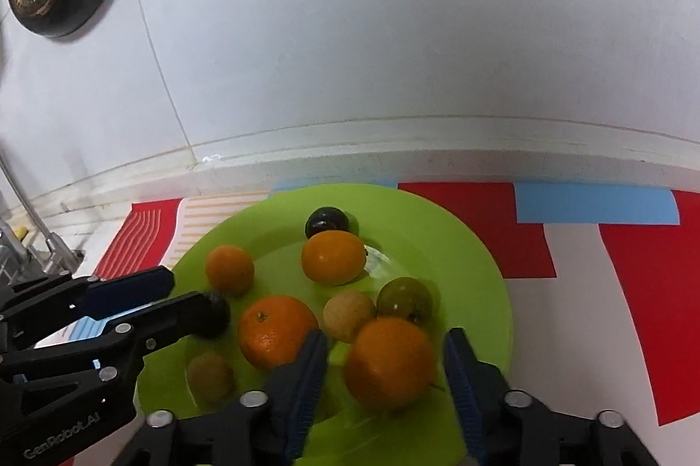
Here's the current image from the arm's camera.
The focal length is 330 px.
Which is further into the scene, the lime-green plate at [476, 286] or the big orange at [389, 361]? lime-green plate
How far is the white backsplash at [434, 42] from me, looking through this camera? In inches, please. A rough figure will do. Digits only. 7
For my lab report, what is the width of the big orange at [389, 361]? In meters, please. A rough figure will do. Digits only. 0.04
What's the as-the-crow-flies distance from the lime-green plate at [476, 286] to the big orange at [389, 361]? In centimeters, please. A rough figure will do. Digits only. 7
